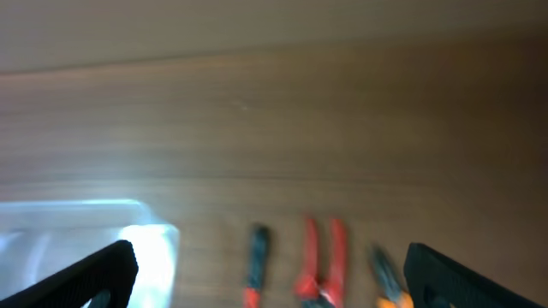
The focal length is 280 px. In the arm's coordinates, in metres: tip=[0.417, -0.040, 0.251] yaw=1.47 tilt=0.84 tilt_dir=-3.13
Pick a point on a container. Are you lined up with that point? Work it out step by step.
Container: at (78, 231)
Going straight down, the gripper lands at: (297, 267)
Gap right in the picture ≈ -0.314 m
Gap up in the picture ≈ 0.045 m
Picture right, in the arm's axes = (cos(yaw), sin(yaw)) = (cos(1.47), sin(1.47)) = (0.101, 0.995)
Picture up, in the arm's axes = (-sin(yaw), cos(yaw)) = (-0.995, 0.101)
Move = gap right × picture right + gap up × picture up = -0.314 × (0.101, 0.995) + 0.045 × (-0.995, 0.101) = (-0.076, -0.308) m
Target = tip + move = (0.417, -0.040) + (-0.076, -0.308) = (0.341, -0.348) m
Length of the move = √((-0.076)² + (-0.308)²) = 0.317 m
Lined up (within 0.02 m)? 0.317 ≥ 0.02, so no
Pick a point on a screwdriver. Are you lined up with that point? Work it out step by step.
Screwdriver: at (255, 257)
Going straight down, the gripper lands at: (297, 267)
Gap right in the picture ≈ -0.053 m
Gap up in the picture ≈ 0.011 m
Picture right, in the arm's axes = (cos(yaw), sin(yaw)) = (cos(1.47), sin(1.47)) = (0.101, 0.995)
Picture up, in the arm's axes = (-sin(yaw), cos(yaw)) = (-0.995, 0.101)
Move = gap right × picture right + gap up × picture up = -0.053 × (0.101, 0.995) + 0.011 × (-0.995, 0.101) = (-0.016, -0.052) m
Target = tip + move = (0.417, -0.040) + (-0.016, -0.052) = (0.401, -0.092) m
Length of the move = √((-0.016)² + (-0.052)²) = 0.054 m
Lined up (within 0.02 m)? 0.054 ≥ 0.02, so no
